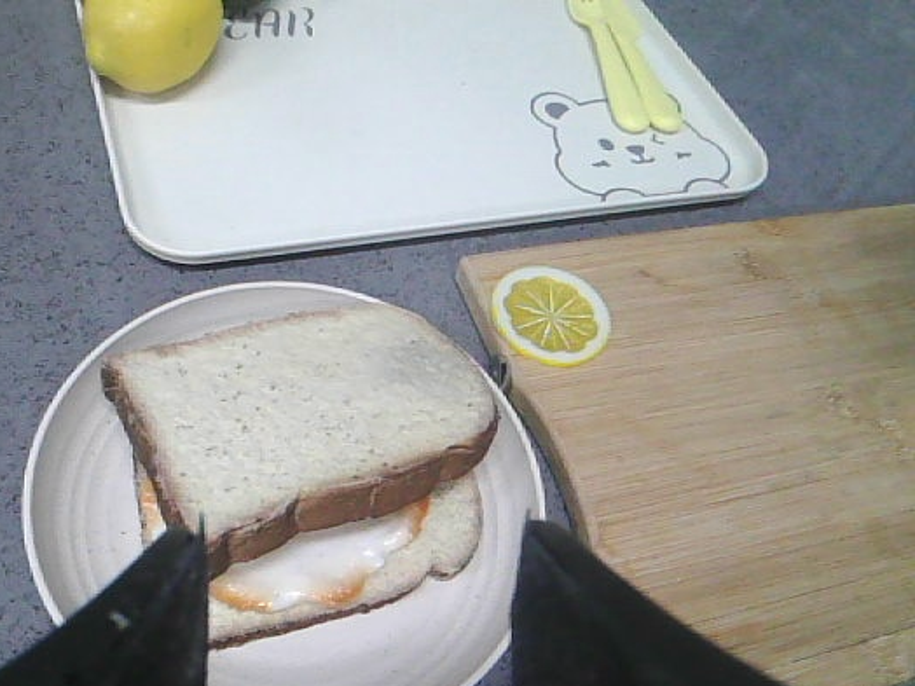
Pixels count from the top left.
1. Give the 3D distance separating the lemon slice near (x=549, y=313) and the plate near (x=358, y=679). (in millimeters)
194 mm.
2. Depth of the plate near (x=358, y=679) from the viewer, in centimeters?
31.3 cm.
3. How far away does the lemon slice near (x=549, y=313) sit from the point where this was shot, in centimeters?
40.9 cm.
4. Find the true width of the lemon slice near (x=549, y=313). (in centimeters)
5.8 cm.
